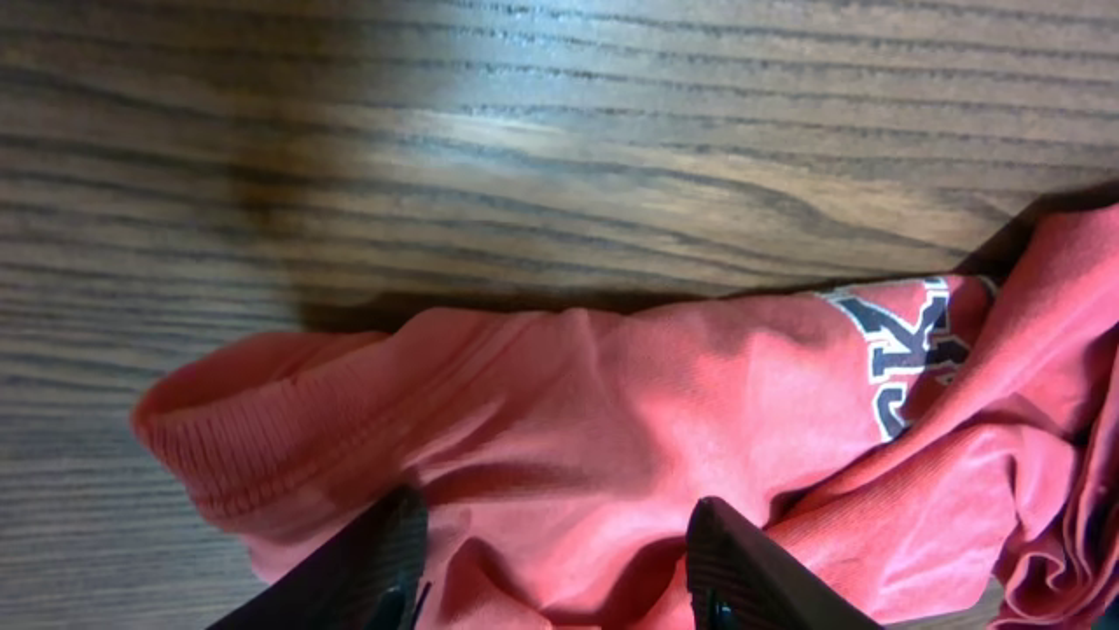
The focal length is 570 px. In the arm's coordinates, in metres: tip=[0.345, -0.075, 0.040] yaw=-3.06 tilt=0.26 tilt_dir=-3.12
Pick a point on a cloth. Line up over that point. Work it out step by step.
Cloth: at (611, 385)
Spot straight below the gripper: (537, 464)
Gap right in the picture: about 0.016 m
Gap up in the picture: about 0.011 m
Picture right, in the arm's axes = (cos(yaw), sin(yaw)) = (cos(-3.06), sin(-3.06)) = (-0.997, -0.082)
Picture up, in the arm's axes = (-sin(yaw), cos(yaw)) = (0.082, -0.997)
Move = gap right * picture right + gap up * picture up = 0.016 * (-0.997, -0.082) + 0.011 * (0.082, -0.997) = (-0.015, -0.012) m
Target = tip + move = (0.345, -0.075) + (-0.015, -0.012) = (0.330, -0.087) m
Length of the move = sqrt((-0.015)^2 + (-0.012)^2) = 0.019 m
Lined up before the move (within 0.02 m)? 0.019 < 0.02, so yes
